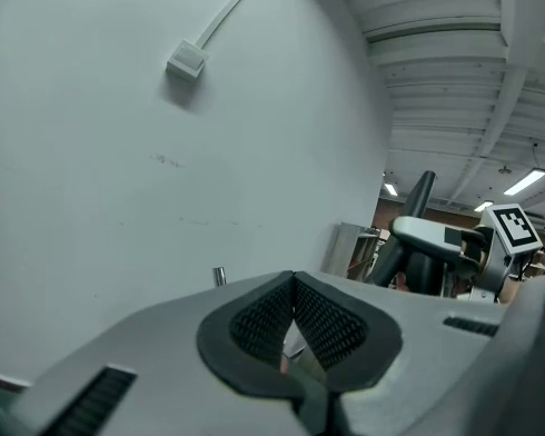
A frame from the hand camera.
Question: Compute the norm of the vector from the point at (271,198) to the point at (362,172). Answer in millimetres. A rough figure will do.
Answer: 986 millimeters.

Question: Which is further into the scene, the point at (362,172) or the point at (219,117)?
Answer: The point at (362,172).

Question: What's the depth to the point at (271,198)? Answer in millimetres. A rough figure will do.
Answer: 685 millimeters.

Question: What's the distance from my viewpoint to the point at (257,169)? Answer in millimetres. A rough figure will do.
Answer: 600 millimeters.

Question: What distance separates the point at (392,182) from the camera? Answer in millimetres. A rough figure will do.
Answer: 4510 millimeters.

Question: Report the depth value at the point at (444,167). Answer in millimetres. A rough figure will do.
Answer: 2402 millimeters.

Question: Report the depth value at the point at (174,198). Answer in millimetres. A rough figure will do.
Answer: 449 millimeters.

